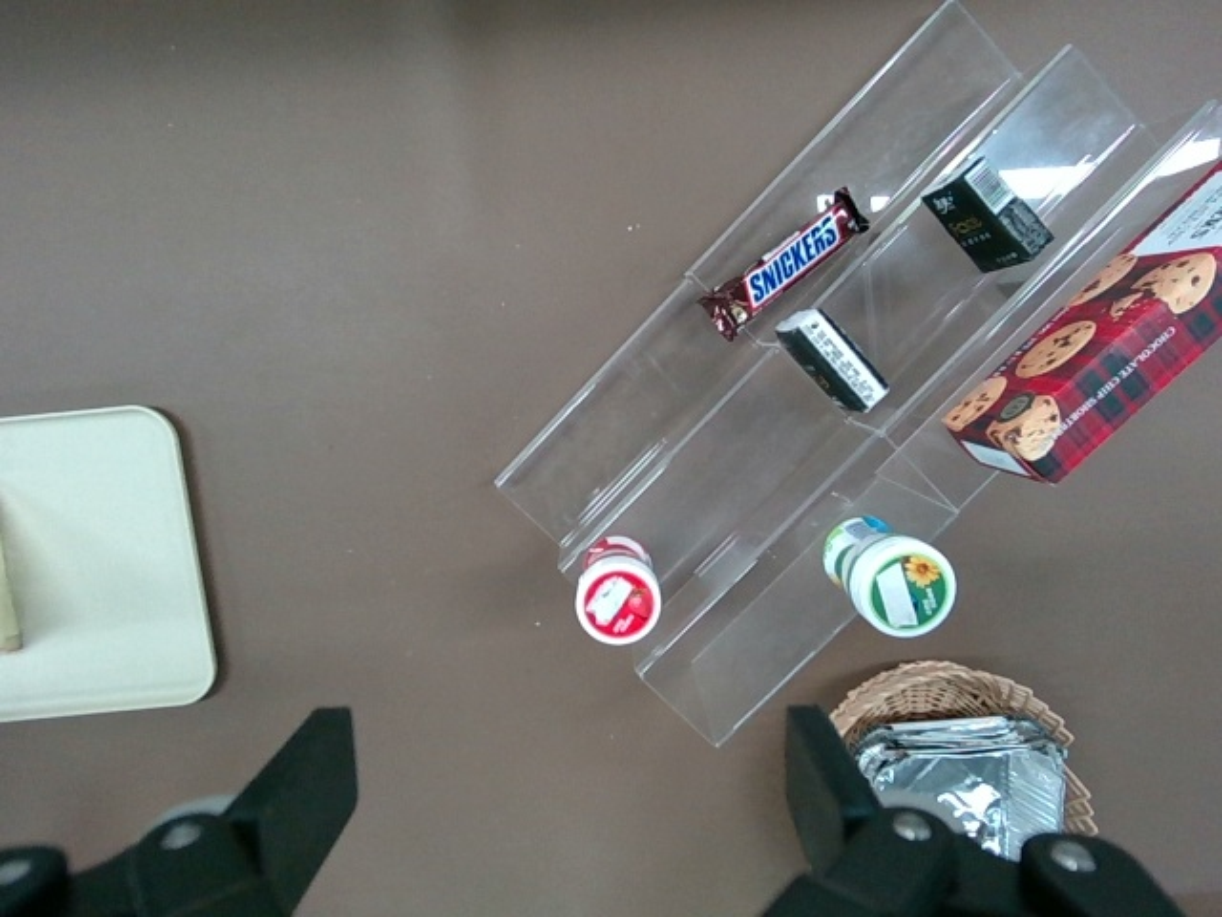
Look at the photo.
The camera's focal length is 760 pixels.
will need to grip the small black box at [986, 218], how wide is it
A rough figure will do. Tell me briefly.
It's about 67 millimeters across.
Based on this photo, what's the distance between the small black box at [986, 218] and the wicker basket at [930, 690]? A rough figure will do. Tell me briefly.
Just about 379 millimeters.
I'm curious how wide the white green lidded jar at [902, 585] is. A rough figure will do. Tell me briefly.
Around 47 millimeters across.
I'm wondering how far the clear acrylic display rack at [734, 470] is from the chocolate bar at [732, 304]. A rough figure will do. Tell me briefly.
Approximately 152 millimeters.
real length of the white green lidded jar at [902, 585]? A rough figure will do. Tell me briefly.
It's about 78 millimeters long.
